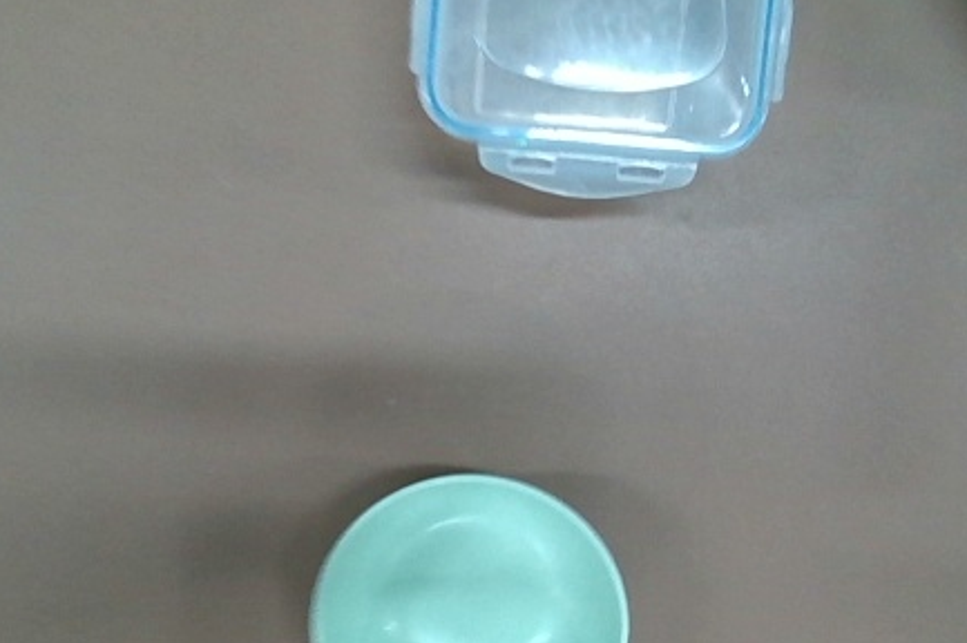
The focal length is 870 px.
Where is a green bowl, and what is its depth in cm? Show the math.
Position in the image: (467, 601)
Edge pixels: (311, 626), (628, 626)
Span in pixels = 628 - 311 = 317 px
True span: about 14.0 cm
Depth = focal length * true span / span in pixels = 870 * 14.0 / 317 = 38.4 cm
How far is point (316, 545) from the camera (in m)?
0.418
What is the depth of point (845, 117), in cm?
38.4
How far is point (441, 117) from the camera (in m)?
0.333
